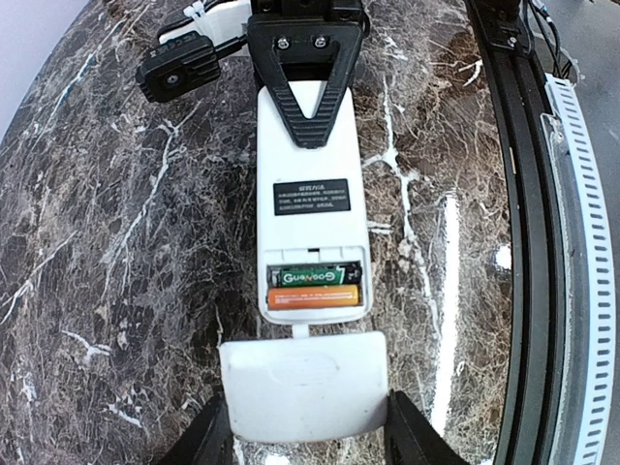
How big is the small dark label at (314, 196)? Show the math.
Physical size ~ 3.6 cm
Opposite edges: (275, 199), (348, 194)
Size in pixels = sqrt((348 - 275)**2 + (199 - 194)**2) = 73 px
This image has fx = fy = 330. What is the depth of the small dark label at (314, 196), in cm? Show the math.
Depth = focal length * physical size / size in pixels = 330 * 3.6 / 73 = 16.3 cm
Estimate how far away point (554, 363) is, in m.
0.21
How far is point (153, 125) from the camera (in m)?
0.33
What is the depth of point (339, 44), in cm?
16.2
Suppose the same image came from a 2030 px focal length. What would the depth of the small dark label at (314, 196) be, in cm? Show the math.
Depth = focal length * physical size / size in pixels = 2030 * 3.6 / 73 = 100.1 cm
